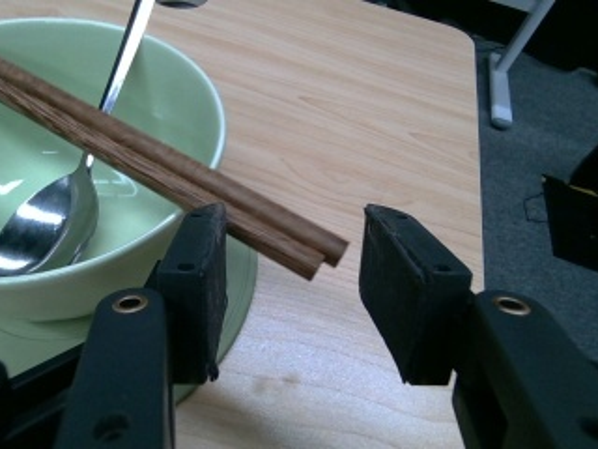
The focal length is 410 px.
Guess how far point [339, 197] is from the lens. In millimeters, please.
221 millimeters
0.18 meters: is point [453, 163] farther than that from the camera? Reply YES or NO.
YES
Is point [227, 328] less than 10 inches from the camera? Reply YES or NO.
YES
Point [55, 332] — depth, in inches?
5.6 inches
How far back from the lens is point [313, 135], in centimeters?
24.8 centimeters
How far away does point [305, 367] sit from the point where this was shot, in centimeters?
16.2 centimeters
